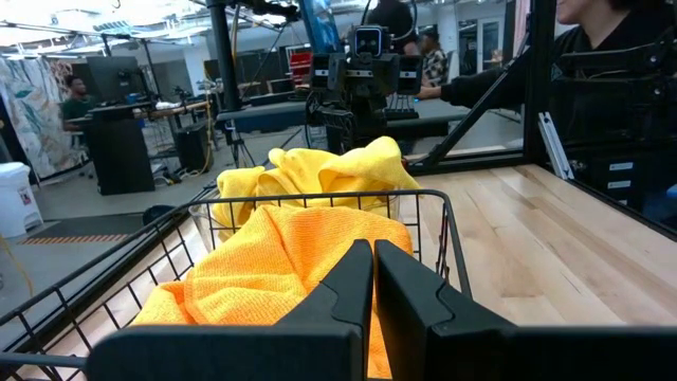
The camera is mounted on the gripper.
Can you tell how far point 527,113 is from the camera?
Answer:
Point 527,113 lies at roughly 70.6 cm from the camera.
Which lies at the greater depth: point 122,18 or point 90,210?
Answer:
Out of point 122,18 and point 90,210, the one further from the camera is point 122,18.
What's the distance to point 412,318 from the camera position?
Answer:
From the lens, point 412,318 is about 6.6 cm away.
Who is nearer to the camera, point 76,24 or point 396,280?
Answer:
Of point 396,280 and point 76,24, the one nearer the lens is point 396,280.
